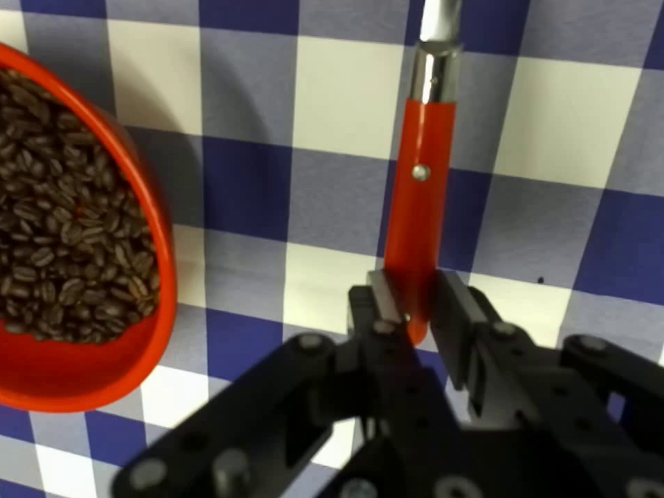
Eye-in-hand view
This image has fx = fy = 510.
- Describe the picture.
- A black gripper holds a red-handled metal utensil over a blue and white checked cloth, beside a red bowl of coffee beans.
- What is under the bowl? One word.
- Tablecloth
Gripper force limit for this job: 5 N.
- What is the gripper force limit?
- 5 N
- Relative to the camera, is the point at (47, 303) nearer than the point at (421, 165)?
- no
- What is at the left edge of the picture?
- It is a red bowl with coffee beans in it.
